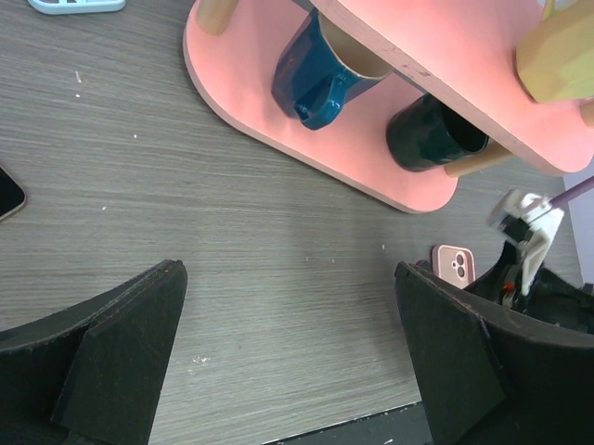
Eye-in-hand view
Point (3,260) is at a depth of 266 mm.
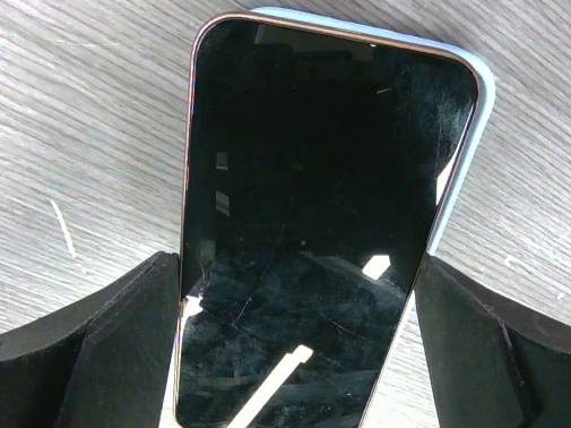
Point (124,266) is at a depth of 172 mm.
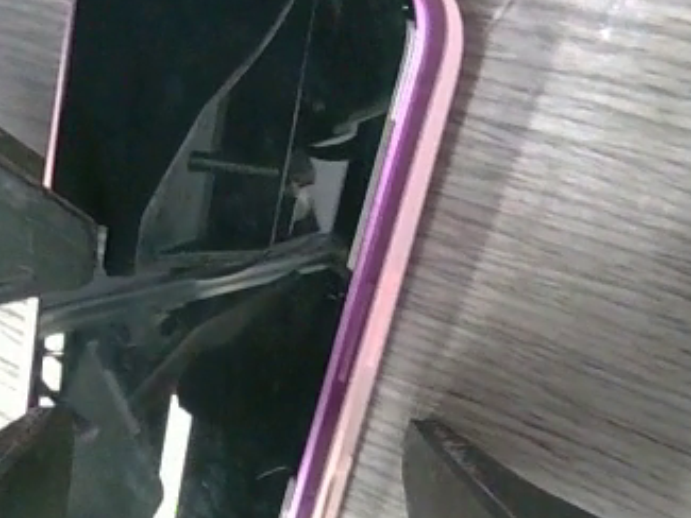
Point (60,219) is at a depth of 142 mm.
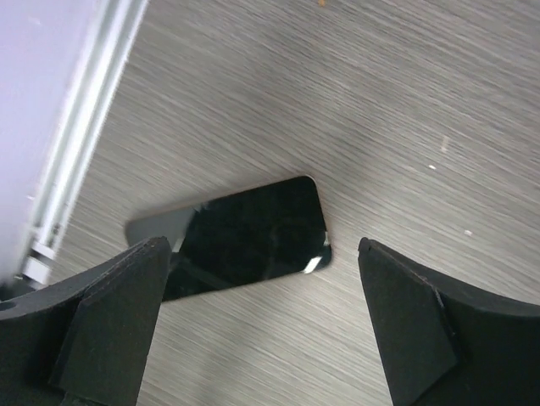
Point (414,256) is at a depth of 251 mm.
